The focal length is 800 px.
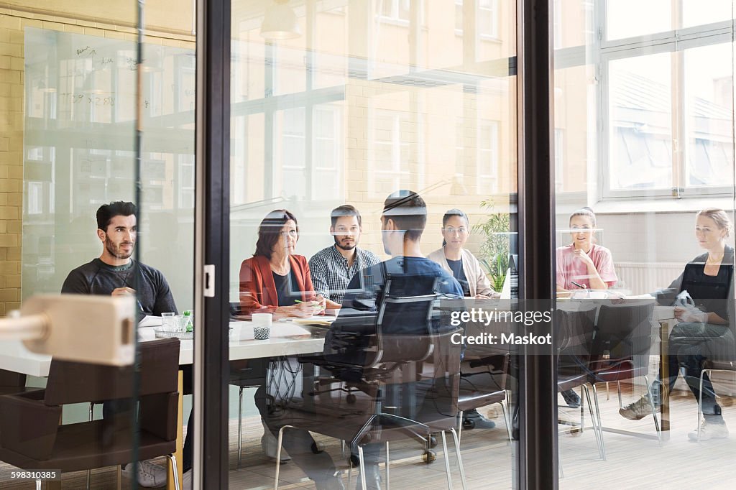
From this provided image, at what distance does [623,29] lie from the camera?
3.14 metres

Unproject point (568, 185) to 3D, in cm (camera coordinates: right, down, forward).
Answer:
(80, -24, 320)

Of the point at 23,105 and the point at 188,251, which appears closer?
the point at 188,251

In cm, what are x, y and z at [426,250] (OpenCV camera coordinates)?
(22, 2, 295)

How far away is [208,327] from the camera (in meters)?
2.43

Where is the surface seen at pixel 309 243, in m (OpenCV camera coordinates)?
(-0.19, 0.00, 2.61)

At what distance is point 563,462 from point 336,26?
6.19 feet

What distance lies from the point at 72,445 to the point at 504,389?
5.28ft

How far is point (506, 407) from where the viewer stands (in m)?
3.18

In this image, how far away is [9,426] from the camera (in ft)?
9.82

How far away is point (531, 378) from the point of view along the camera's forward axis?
3215 mm

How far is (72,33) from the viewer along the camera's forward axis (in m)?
4.25

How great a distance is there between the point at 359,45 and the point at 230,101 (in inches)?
21.7

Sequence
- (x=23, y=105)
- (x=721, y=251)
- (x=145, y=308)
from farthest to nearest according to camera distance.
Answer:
(x=23, y=105)
(x=721, y=251)
(x=145, y=308)

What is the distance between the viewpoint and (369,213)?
9.09ft

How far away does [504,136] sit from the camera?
3.22 metres

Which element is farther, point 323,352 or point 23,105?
point 23,105

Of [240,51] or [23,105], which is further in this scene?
[23,105]

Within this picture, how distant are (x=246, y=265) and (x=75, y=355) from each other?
200cm

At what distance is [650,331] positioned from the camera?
10.2ft

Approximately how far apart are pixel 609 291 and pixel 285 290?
134 cm

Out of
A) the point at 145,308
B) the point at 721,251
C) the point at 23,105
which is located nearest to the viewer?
the point at 145,308

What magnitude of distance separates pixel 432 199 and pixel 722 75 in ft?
3.90
